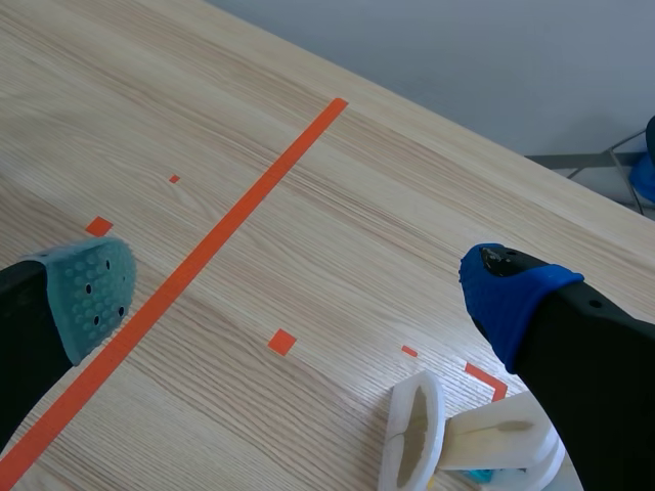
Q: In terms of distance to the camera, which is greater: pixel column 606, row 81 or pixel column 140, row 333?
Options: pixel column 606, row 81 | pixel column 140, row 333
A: pixel column 606, row 81
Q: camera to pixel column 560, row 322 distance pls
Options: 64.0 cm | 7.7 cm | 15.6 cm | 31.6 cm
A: 7.7 cm
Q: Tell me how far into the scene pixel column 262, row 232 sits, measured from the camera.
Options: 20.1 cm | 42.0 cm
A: 42.0 cm
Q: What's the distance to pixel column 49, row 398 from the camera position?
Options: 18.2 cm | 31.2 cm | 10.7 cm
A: 31.2 cm
